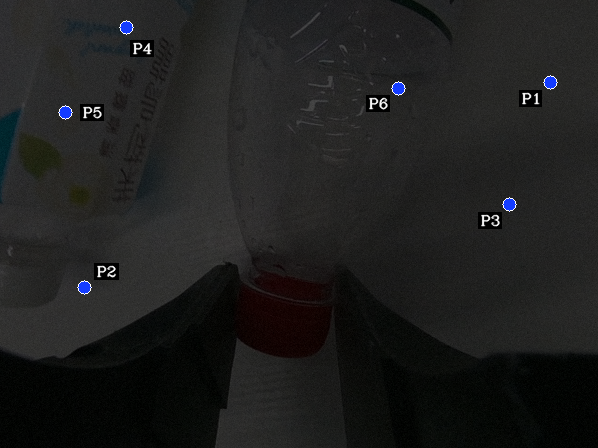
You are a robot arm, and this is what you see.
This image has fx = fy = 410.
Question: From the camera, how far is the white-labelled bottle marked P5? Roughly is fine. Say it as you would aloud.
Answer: One hundred twenty-one millimetres

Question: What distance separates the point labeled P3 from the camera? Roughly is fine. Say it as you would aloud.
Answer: One hundred fifty millimetres

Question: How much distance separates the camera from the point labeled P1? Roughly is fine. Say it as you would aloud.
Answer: One hundred forty-seven millimetres

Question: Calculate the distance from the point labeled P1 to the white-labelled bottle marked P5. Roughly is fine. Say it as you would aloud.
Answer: One hundred sixty-five millimetres

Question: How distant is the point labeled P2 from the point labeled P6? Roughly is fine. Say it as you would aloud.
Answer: One hundred fifty-six millimetres

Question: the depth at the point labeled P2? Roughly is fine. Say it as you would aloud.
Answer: One hundred eighty-one millimetres

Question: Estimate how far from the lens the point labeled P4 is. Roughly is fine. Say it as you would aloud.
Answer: One hundred twenty-two millimetres

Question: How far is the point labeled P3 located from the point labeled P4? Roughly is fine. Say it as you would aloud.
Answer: One hundred forty-four millimetres

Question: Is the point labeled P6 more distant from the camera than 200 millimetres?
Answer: No

